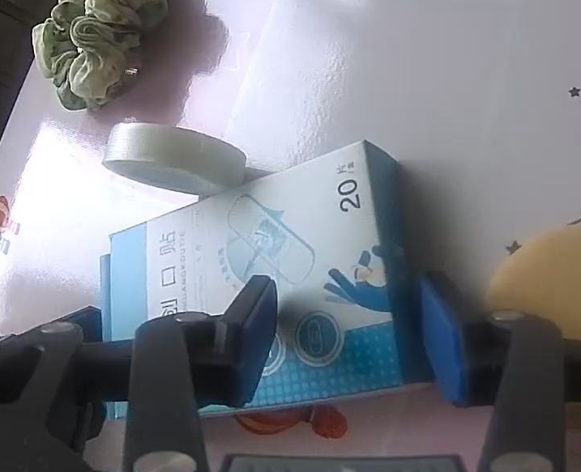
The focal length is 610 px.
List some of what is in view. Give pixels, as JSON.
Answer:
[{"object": "green-white scrunchie", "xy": [104, 23]}, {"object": "white tape roll", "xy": [172, 156]}]

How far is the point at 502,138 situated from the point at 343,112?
74mm

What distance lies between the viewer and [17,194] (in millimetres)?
420

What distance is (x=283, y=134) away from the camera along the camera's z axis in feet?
0.902

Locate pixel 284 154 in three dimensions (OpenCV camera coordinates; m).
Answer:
(-0.003, -0.037, 0.272)

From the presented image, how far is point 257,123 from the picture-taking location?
287 mm

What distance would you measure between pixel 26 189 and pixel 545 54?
35.6 cm

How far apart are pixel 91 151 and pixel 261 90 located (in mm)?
138

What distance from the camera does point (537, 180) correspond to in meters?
0.203

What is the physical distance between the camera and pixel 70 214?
371 millimetres

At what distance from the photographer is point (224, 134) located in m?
0.297

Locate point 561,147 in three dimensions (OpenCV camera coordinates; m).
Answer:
(0.096, -0.030, 0.199)

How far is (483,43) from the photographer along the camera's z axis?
224 mm

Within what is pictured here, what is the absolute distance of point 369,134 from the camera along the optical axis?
248mm

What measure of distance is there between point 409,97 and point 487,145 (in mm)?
41
